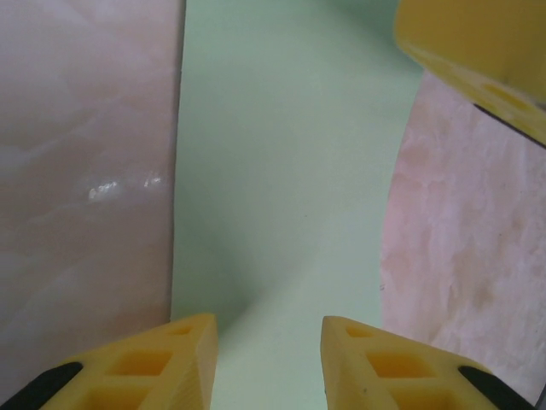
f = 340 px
Does point (x=402, y=243) appear deeper in the image than point (x=498, y=127)? Reply YES or NO. NO
Along the optical axis, what's the offset from point (x=220, y=102) to point (x=386, y=243)? Answer in centimetres. About 5 centimetres
Looking at this photo, is point (x=153, y=288) or point (x=377, y=353) farther from where the picture was taken? Point (x=153, y=288)
Depth of point (x=256, y=126) from the viewer? Answer in centimetres. About 11 centimetres
